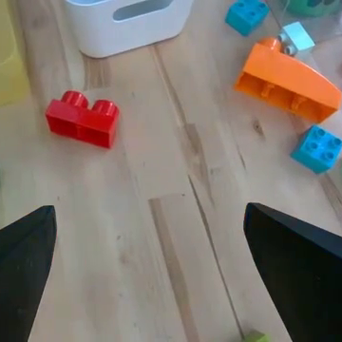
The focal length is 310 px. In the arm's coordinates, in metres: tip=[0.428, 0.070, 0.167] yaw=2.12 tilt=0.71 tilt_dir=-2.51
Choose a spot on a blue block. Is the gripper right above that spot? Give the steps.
Blue block: at (318, 147)
Spot straight below the gripper: (152, 256)
Gap right in the image ≈ 0.154 m
Gap up in the image ≈ 0.096 m
Image right, in the arm's axes = (cos(yaw), sin(yaw)) = (cos(2.12), sin(2.12)) = (-0.522, 0.853)
Image up, in the arm's axes = (-sin(yaw), cos(yaw)) = (-0.853, -0.522)
Move = gap right × image right + gap up × image up = 0.154 × (-0.522, 0.853) + 0.096 × (-0.853, -0.522) = (-0.162, 0.081) m
Target = tip + move = (0.428, 0.070) + (-0.162, 0.081) = (0.266, 0.151) m
Length of the move = √((-0.162)² + 0.081²) = 0.181 m
Lined up (within 0.02 m)? 0.181 ≥ 0.02, so no
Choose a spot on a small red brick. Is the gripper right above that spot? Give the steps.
Small red brick: at (82, 118)
Spot straight below the gripper: (152, 256)
Gap right in the image ≈ -0.061 m
Gap up in the image ≈ 0.118 m
Image right, in the arm's axes = (cos(yaw), sin(yaw)) = (cos(2.12), sin(2.12)) = (-0.522, 0.853)
Image up, in the arm's axes = (-sin(yaw), cos(yaw)) = (-0.853, -0.522)
Move = gap right × image right + gap up × image up = -0.061 × (-0.522, 0.853) + 0.118 × (-0.853, -0.522) = (-0.069, -0.114) m
Target = tip + move = (0.428, 0.070) + (-0.069, -0.114) = (0.359, -0.044) m
Length of the move = √((-0.069)² + (-0.114)²) = 0.133 m
Lined up (within 0.02 m)? 0.133 ≥ 0.02, so no
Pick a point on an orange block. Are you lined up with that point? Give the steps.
Orange block: at (289, 80)
Spot straight below the gripper: (152, 256)
Gap right in the image ≈ 0.132 m
Gap up in the image ≈ 0.161 m
Image right, in the arm's axes = (cos(yaw), sin(yaw)) = (cos(2.12), sin(2.12)) = (-0.522, 0.853)
Image up, in the arm's axes = (-sin(yaw), cos(yaw)) = (-0.853, -0.522)
Move = gap right × image right + gap up × image up = 0.132 × (-0.522, 0.853) + 0.161 × (-0.853, -0.522) = (-0.206, 0.029) m
Target = tip + move = (0.428, 0.070) + (-0.206, 0.029) = (0.222, 0.099) m
Length of the move = √((-0.206)² + 0.029²) = 0.208 m
Lined up (within 0.02 m)? 0.208 ≥ 0.02, so no
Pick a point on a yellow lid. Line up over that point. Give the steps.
Yellow lid: at (2, 70)
Spot straight below the gripper: (152, 256)
Gap right in the image ≈ -0.127 m
Gap up in the image ≈ 0.150 m
Image right, in the arm's axes = (cos(yaw), sin(yaw)) = (cos(2.12), sin(2.12)) = (-0.522, 0.853)
Image up, in the arm's axes = (-sin(yaw), cos(yaw)) = (-0.853, -0.522)
Move = gap right × image right + gap up × image up = -0.127 × (-0.522, 0.853) + 0.150 × (-0.853, -0.522) = (-0.062, -0.187) m
Target = tip + move = (0.428, 0.070) + (-0.062, -0.187) = (0.366, -0.117) m
Length of the move = √((-0.062)² + (-0.187)²) = 0.197 m
Already lined up (within 0.02 m)? 0.197 ≥ 0.02, so no
